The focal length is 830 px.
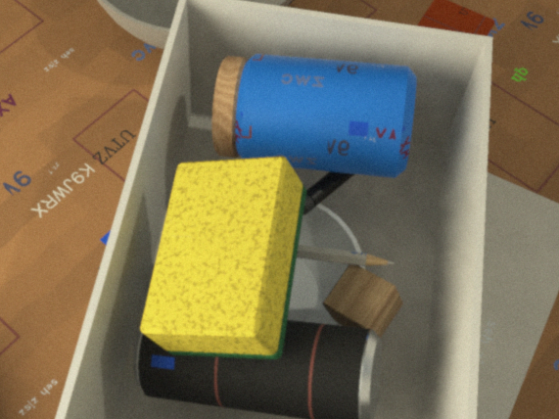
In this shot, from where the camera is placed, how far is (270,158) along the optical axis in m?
0.451

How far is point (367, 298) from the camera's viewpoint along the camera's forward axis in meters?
0.482

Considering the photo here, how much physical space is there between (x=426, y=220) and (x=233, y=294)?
0.223 metres

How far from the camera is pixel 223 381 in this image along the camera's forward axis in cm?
45.0

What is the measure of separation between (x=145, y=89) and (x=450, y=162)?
241 mm

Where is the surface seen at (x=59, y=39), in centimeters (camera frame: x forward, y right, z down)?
(66.9, -17.9, -13.8)

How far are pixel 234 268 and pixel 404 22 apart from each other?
1.160ft

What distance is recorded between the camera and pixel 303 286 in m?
0.562

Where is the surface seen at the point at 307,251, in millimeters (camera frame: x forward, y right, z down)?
(491, 17, 24)

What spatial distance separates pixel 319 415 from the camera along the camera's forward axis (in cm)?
44.5

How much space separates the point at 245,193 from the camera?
0.445 meters

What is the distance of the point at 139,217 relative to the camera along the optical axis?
0.498 m

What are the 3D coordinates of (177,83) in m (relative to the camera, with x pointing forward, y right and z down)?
(0.554, -0.068, -0.084)

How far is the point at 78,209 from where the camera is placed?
592mm

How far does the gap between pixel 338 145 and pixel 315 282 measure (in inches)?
4.08

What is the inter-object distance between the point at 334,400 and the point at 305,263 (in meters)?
0.148

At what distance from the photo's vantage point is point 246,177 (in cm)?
45.0

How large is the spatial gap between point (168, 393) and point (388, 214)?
217 mm
